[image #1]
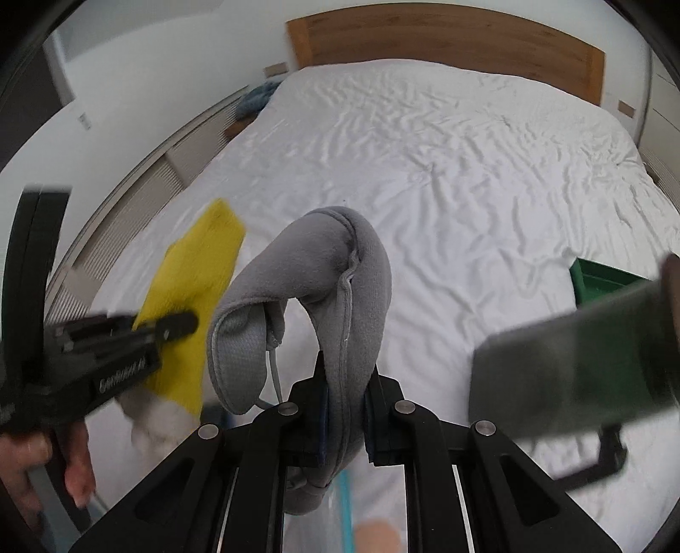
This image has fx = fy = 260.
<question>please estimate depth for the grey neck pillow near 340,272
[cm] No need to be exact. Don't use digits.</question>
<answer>Nine centimetres</answer>
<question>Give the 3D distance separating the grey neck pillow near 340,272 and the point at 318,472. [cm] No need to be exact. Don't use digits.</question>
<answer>Seven centimetres</answer>
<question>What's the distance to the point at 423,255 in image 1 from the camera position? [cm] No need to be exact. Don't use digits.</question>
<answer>Twenty-six centimetres</answer>
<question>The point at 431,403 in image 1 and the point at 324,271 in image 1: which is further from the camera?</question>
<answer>The point at 431,403 in image 1</answer>
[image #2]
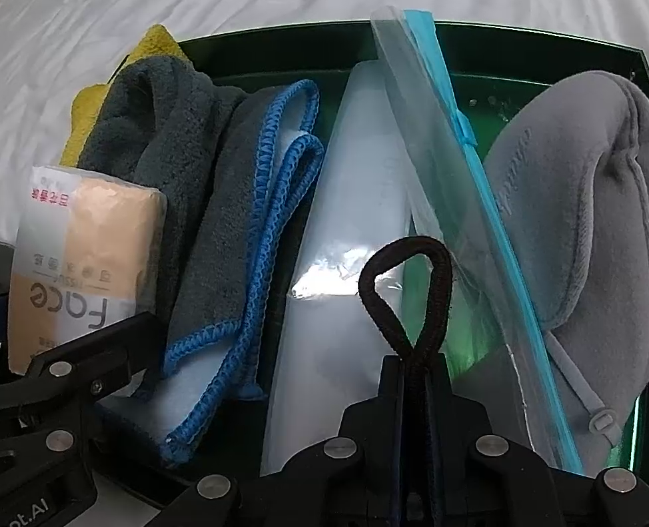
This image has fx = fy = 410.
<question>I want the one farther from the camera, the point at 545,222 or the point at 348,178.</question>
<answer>The point at 348,178</answer>
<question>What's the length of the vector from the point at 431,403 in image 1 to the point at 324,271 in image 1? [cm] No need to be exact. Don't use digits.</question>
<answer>Fifteen centimetres</answer>
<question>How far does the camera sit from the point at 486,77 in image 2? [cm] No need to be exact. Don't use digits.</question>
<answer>Eighteen centimetres</answer>
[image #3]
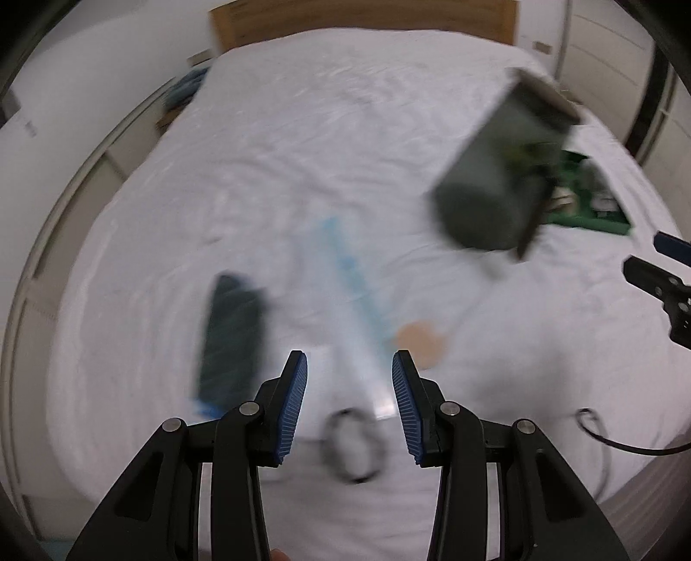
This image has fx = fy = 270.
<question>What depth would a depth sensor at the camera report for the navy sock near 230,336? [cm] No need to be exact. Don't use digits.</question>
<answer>Twenty-six centimetres</answer>
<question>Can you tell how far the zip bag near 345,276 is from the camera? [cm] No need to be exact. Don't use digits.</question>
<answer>Thirty centimetres</answer>
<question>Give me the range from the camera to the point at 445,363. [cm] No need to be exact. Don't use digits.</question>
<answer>Twenty-six centimetres</answer>
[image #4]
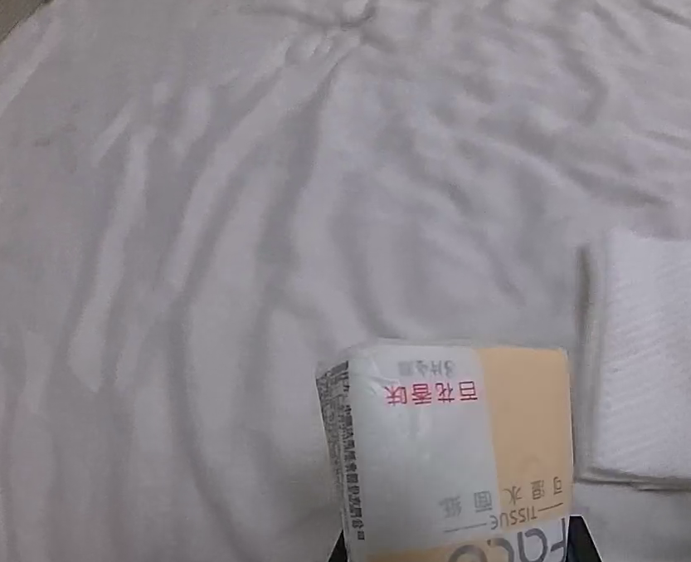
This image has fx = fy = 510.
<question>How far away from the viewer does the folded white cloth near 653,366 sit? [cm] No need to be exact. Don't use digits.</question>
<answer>Fifteen centimetres</answer>
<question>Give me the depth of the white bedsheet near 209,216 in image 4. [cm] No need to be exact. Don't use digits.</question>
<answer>Twenty-two centimetres</answer>
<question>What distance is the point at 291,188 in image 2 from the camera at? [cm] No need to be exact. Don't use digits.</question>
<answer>Fifteen centimetres</answer>
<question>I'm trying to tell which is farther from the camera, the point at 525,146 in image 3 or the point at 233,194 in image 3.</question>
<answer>The point at 233,194 in image 3</answer>
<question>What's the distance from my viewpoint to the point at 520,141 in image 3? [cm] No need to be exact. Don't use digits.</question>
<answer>Eighteen centimetres</answer>
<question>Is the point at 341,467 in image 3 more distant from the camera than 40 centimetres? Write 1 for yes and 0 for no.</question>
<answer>0</answer>
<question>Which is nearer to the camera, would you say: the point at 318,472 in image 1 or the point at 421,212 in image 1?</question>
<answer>The point at 318,472 in image 1</answer>
